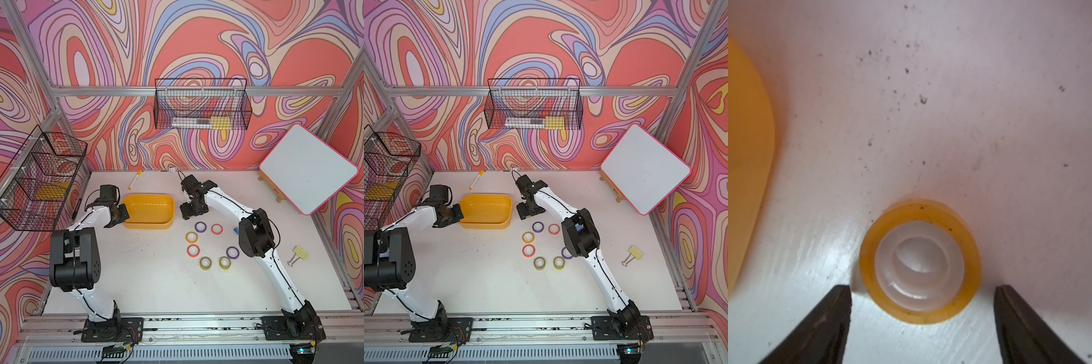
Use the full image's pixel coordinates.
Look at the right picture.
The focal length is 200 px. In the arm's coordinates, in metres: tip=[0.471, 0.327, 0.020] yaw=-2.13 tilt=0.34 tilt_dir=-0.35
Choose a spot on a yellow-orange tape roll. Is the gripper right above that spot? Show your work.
Yellow-orange tape roll: at (918, 209)
Going straight down, the gripper lands at: (930, 294)
Gap right in the picture ≈ -0.004 m
Gap up in the picture ≈ 0.040 m
Picture right, in the arm's axes = (cos(yaw), sin(yaw)) = (cos(-2.13), sin(-2.13)) = (-0.531, -0.848)
Picture up, in the arm's axes = (-sin(yaw), cos(yaw)) = (0.848, -0.531)
Move = gap right × picture right + gap up × picture up = -0.004 × (-0.531, -0.848) + 0.040 × (0.848, -0.531) = (0.036, -0.018) m
Goal = tip + move = (0.471, 0.327) + (0.036, -0.018) = (0.507, 0.309) m
Distance to move = √(0.036² + (-0.018)²) = 0.040 m
Lined up (within 0.02 m)? 0.040 ≥ 0.02, so no
